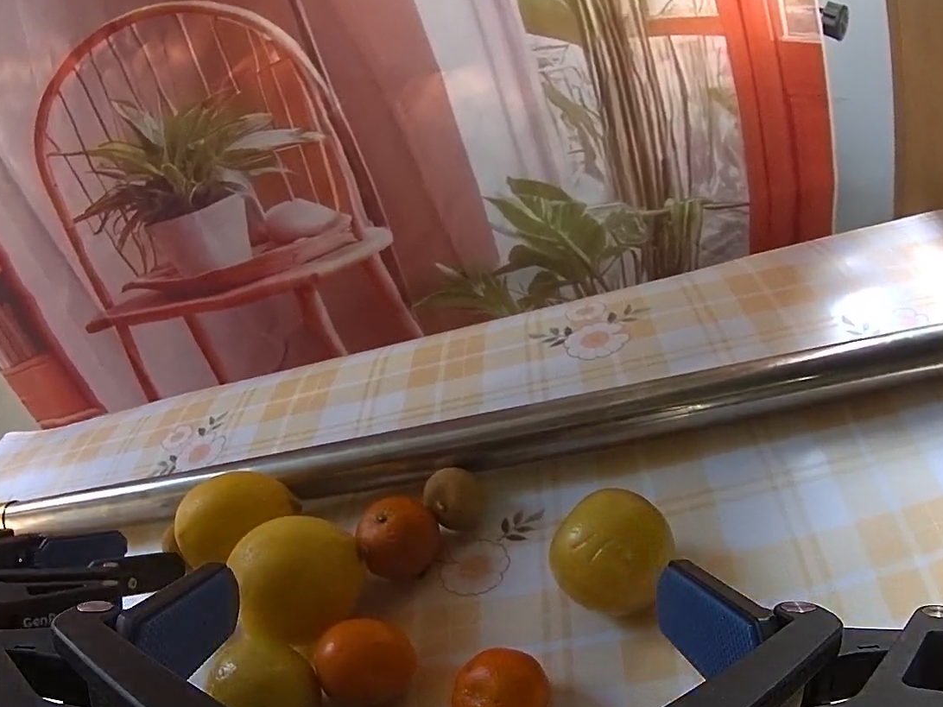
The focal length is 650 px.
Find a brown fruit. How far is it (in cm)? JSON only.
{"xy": [398, 534], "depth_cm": 27.4}
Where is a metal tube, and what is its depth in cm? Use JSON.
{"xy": [686, 401], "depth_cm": 28.4}
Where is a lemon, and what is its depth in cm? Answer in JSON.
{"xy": [609, 553], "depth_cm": 21.9}
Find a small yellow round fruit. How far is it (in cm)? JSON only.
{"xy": [225, 507], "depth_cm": 28.9}
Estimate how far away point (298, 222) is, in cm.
69.8
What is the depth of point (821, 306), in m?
0.334
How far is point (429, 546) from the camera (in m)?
0.279
